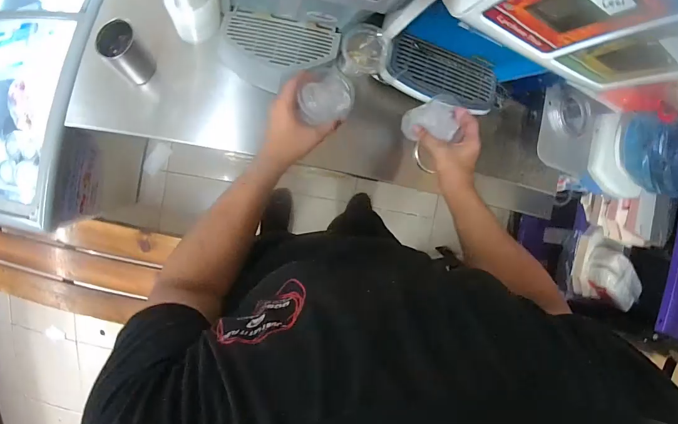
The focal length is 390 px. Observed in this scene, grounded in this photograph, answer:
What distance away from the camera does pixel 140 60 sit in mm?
601

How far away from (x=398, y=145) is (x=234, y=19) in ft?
1.584

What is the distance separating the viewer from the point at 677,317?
82.7 centimetres

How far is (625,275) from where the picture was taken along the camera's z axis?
43.10 inches

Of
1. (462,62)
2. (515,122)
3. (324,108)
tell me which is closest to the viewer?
(324,108)

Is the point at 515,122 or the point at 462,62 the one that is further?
the point at 515,122

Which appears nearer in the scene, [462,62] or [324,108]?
[324,108]

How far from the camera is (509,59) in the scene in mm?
706

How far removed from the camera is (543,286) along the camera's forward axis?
0.474 metres

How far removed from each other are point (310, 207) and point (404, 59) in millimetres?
967

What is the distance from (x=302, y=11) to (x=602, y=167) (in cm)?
82.6

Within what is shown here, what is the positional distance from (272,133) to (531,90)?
0.650m

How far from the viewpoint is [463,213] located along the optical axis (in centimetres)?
57.9

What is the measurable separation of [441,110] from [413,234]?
1089mm

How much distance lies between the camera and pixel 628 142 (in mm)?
777

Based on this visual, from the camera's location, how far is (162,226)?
1469 mm

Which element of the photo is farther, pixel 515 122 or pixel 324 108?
pixel 515 122

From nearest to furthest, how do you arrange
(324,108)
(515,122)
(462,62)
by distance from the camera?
(324,108) < (462,62) < (515,122)

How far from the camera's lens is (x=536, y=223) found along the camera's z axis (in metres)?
1.459

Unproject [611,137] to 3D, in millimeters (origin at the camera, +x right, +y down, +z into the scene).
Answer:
(703, -208, 816)

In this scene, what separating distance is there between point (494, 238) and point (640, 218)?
2.998 ft

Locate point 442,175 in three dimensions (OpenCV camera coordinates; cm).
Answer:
(16.7, -6.0, 60.9)

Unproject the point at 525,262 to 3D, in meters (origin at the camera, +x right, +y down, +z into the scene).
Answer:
(0.266, 0.072, 0.506)
